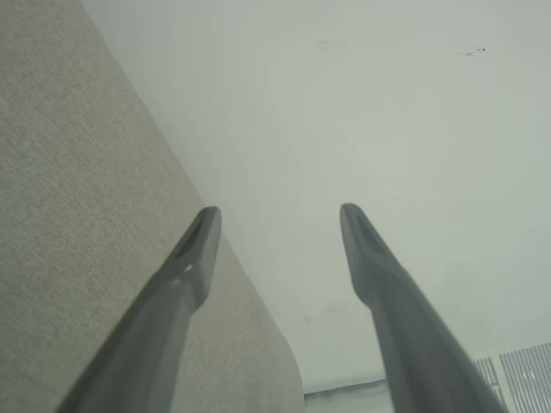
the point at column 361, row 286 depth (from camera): 8.4 cm
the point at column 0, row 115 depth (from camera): 18.7 cm
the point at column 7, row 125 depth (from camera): 18.9 cm
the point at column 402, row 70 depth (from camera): 52.1 cm
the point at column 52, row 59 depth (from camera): 24.3 cm
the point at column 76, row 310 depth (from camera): 20.0 cm
